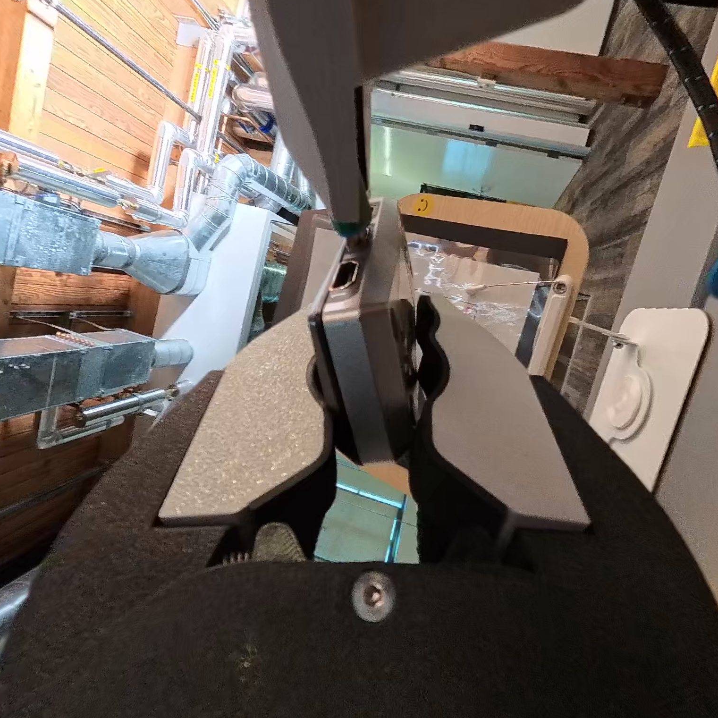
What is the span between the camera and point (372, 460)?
0.086 m

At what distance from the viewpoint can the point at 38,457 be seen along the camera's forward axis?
2946 mm

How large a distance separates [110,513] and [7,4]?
286.3cm

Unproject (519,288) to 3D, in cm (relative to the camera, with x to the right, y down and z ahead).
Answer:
(16.3, -7.3, 37.2)

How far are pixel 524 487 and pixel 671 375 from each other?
0.410 meters

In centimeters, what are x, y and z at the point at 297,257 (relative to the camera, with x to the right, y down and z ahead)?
(-10.0, -17.1, 62.2)

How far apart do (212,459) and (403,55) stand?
7.9 cm

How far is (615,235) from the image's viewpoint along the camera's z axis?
7.766 feet

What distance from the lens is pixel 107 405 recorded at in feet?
8.004

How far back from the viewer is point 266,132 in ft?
11.421

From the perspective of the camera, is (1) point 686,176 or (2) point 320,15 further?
(1) point 686,176

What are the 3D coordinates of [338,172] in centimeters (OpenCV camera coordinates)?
(-0.4, -3.9, 7.5)

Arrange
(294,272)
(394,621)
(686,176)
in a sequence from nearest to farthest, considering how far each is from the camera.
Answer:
(394,621), (686,176), (294,272)

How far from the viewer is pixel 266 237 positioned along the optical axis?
292.8 cm

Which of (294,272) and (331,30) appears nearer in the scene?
(331,30)

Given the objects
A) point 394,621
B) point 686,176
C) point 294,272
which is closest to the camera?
point 394,621

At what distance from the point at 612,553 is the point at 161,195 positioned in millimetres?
3161

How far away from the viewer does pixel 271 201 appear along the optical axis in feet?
11.232

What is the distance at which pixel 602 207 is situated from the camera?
2726 millimetres

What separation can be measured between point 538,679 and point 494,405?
4.8 centimetres

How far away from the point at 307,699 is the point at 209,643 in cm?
1.3

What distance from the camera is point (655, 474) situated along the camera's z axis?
354 millimetres
